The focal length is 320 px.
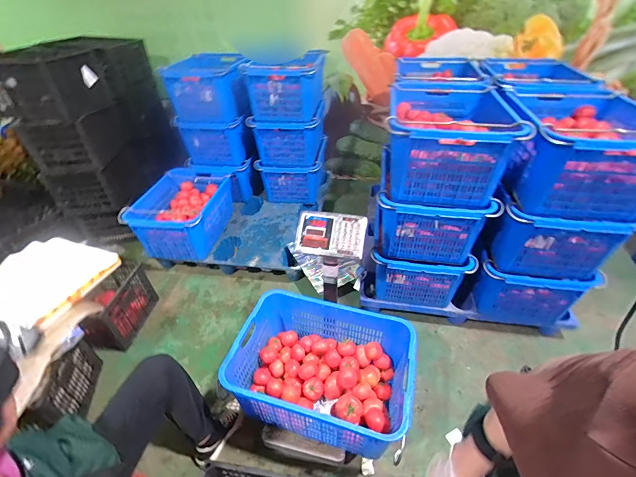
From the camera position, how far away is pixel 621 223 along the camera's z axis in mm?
1047

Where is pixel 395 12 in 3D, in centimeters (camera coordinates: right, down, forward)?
(45.6, -132.6, 185.8)

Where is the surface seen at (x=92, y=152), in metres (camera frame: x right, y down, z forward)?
(-1.548, -0.587, 2.174)

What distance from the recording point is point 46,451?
2.777 feet

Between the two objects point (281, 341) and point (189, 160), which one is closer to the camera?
point (281, 341)

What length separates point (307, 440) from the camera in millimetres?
1263

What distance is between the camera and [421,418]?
4.385ft

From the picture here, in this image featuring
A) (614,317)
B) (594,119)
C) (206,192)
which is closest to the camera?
(594,119)

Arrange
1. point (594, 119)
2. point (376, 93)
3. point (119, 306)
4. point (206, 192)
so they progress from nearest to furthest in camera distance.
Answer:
point (594, 119), point (119, 306), point (376, 93), point (206, 192)

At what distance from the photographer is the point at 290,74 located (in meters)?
1.801

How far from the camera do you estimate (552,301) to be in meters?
1.374

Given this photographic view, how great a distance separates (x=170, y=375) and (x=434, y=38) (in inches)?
84.28

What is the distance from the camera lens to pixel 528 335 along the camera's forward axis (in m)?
1.587

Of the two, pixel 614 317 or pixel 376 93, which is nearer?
pixel 614 317

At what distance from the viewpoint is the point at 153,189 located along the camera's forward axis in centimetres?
224.7

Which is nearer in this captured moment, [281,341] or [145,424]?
[145,424]

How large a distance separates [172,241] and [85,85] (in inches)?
44.72

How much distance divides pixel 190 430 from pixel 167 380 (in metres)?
0.252

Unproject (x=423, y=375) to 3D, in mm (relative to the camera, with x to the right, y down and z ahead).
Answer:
(480, 628, 1447)

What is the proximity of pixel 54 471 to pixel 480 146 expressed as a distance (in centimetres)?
151.8

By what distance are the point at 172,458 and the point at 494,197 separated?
1.746 meters

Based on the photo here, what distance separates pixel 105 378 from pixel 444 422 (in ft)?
5.793

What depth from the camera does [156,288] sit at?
2.196 m
